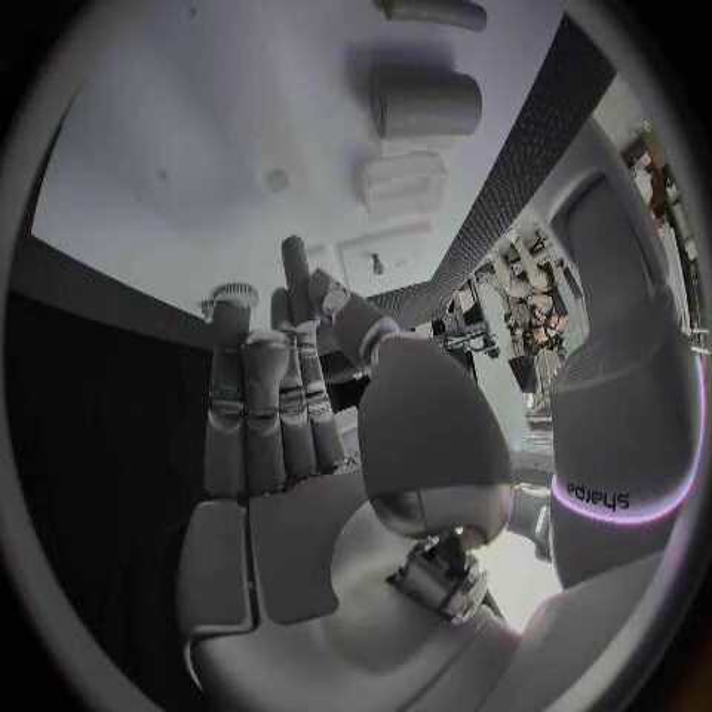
Is the gap between the camera and the surface at x=427, y=200 smaller than 90 mm?

No.

Is the gap between the camera and the surface at x=255, y=156 smaller than 200 mm?

Yes.

Is the gap between the camera and the surface at x=343, y=245 smaller than 90 mm?

No.

Is the gap between the camera and the surface at x=416, y=272 smaller than 620 mm?

Yes.

Is the gap between the camera and the surface at x=335, y=258 smaller than 100 mm?

No.

Is the gap between the camera and the surface at x=224, y=159 smaller than 180 mm?

Yes.

How far does the surface at x=195, y=187 lie from the point of view of this shot, in millimetres? No need to be exact.

92 mm.

how far is it the surface at x=255, y=156 to the surface at x=427, y=200
Measure in millimetres. No need to be exact.

152 mm.

